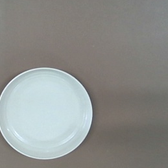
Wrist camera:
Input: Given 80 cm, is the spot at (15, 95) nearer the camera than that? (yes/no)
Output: yes
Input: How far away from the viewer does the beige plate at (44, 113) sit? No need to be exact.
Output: 53 cm
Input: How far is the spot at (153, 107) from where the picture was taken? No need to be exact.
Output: 57 cm
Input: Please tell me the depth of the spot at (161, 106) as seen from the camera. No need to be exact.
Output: 57 cm
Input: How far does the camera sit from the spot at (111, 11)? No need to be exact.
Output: 52 cm
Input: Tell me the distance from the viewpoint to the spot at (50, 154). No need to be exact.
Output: 54 cm
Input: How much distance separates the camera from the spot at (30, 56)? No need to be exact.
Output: 51 cm
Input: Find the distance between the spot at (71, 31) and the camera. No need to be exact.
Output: 52 cm
